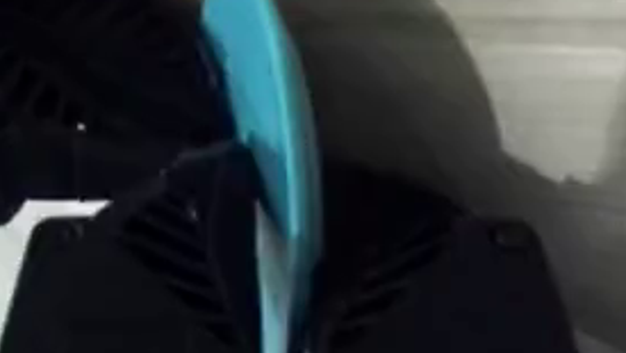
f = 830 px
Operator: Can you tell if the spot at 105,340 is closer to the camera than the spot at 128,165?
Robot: yep
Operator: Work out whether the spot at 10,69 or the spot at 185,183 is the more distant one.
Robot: the spot at 10,69
